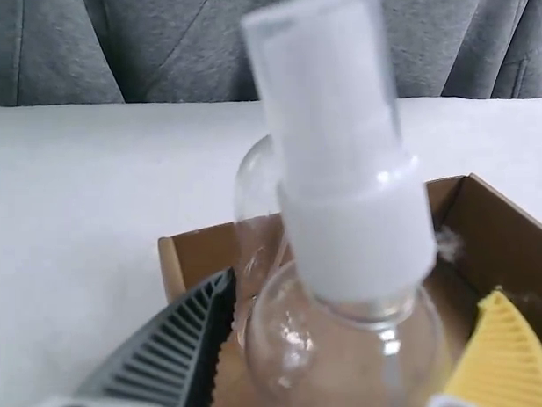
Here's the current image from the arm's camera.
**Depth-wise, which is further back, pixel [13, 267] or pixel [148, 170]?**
Pixel [148, 170].

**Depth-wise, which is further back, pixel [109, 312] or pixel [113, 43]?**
Pixel [113, 43].

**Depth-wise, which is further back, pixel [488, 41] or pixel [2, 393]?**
Pixel [488, 41].

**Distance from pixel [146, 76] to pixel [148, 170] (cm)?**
Approximately 9.5 centimeters.

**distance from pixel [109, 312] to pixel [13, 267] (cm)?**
Approximately 6.0 centimeters.

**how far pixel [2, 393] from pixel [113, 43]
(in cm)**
Approximately 25.1 centimeters.

